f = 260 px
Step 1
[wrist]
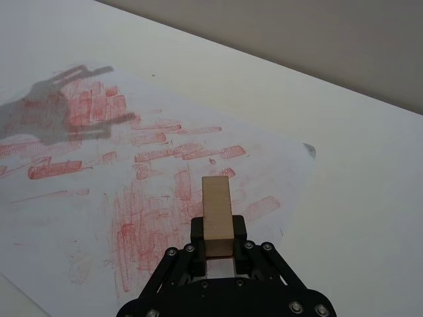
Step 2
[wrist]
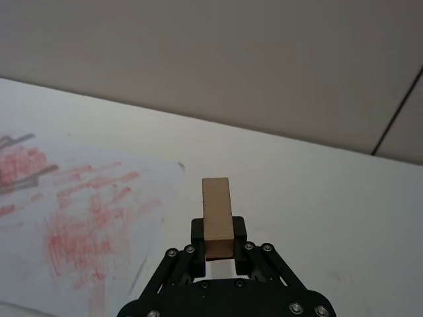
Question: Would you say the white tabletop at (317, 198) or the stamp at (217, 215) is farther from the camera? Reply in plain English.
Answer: The white tabletop is further away.

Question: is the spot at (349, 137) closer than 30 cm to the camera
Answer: Nope

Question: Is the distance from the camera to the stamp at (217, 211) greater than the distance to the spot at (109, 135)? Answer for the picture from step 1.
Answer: Nope

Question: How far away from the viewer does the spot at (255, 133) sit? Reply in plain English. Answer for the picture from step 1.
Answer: Depth: 24.1 cm.

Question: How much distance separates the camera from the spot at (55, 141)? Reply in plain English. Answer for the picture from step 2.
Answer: The depth is 36.9 cm.

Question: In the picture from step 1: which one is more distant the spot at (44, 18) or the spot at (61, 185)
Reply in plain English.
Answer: The spot at (44, 18) is the farther one.

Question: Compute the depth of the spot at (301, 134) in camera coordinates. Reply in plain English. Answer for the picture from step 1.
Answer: Roughly 24.0 cm.

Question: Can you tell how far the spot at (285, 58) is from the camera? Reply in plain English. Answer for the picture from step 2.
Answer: Its depth is about 32.8 cm.

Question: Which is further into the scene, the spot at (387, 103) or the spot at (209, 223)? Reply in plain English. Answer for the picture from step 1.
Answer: Probably the spot at (387, 103).

